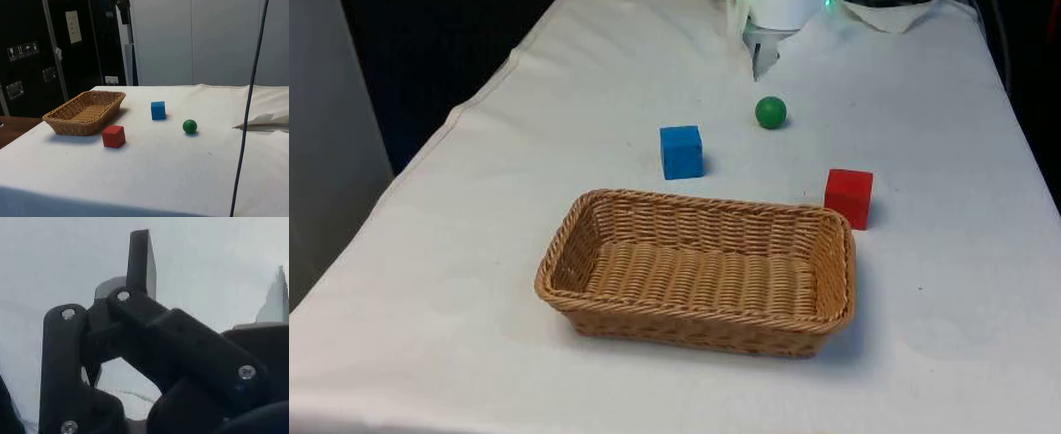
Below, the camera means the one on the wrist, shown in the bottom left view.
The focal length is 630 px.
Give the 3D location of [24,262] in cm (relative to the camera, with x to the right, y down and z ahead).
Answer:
(-13.4, -7.0, 71.3)

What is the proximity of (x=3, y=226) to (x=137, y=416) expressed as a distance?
0.360 meters

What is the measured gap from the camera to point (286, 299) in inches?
28.27

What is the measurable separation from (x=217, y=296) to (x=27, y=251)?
0.220m

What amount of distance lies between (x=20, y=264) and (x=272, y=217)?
285 mm

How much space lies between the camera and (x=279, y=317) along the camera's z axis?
2.452 feet

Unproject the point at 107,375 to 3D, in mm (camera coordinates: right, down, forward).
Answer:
(-49, 68, 853)

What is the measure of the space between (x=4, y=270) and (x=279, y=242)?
0.309 metres

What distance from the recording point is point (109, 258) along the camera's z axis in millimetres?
700

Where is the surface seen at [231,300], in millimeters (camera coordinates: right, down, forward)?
(103, -30, 733)

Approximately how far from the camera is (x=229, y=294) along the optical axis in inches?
28.61

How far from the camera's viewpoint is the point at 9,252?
0.704 metres

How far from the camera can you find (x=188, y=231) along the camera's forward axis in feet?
2.173

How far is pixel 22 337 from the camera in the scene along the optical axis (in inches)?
31.83

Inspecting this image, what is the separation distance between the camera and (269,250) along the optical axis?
67.4 cm

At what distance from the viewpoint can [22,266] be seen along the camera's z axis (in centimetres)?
71.8
